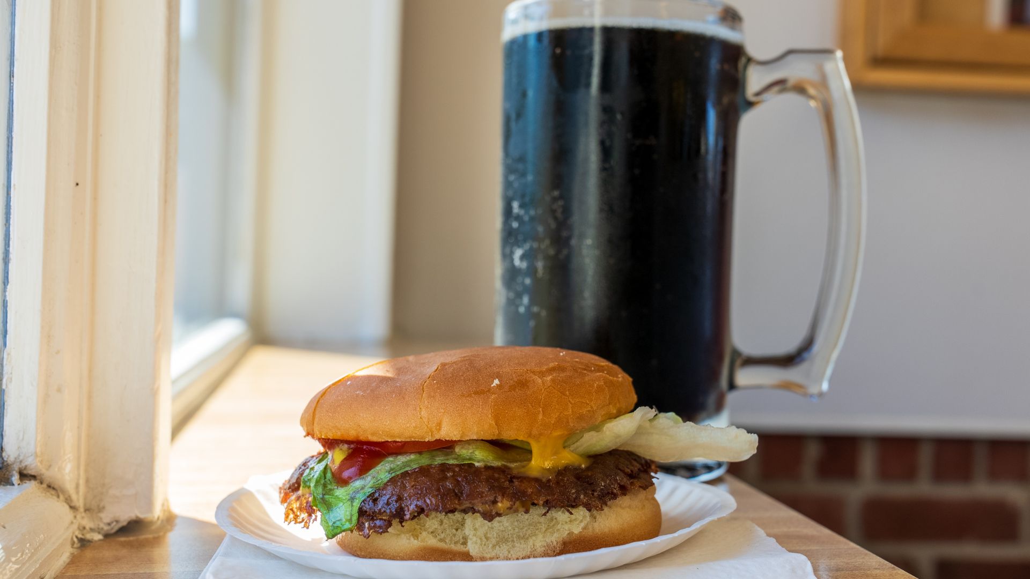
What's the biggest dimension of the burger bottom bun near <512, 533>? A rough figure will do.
97 millimeters

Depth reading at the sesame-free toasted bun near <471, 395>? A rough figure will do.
403 millimeters

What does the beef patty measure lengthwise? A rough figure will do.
112 millimeters

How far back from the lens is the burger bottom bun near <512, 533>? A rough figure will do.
393 millimeters

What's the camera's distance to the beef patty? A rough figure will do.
396 millimeters

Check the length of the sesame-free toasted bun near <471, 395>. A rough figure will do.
103 millimeters

